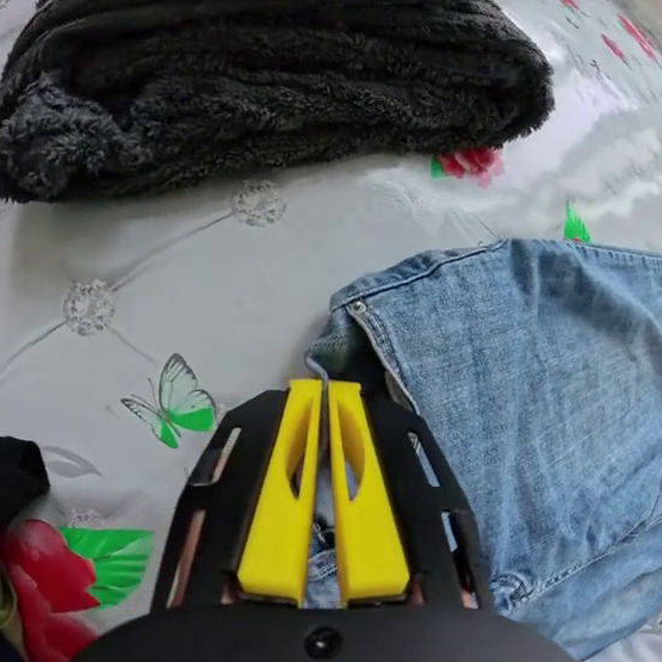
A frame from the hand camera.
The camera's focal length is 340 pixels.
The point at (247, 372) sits 8.3 inches from the camera.
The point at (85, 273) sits 7.5 inches from the camera.
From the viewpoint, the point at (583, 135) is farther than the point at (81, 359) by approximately 6.4 inches.
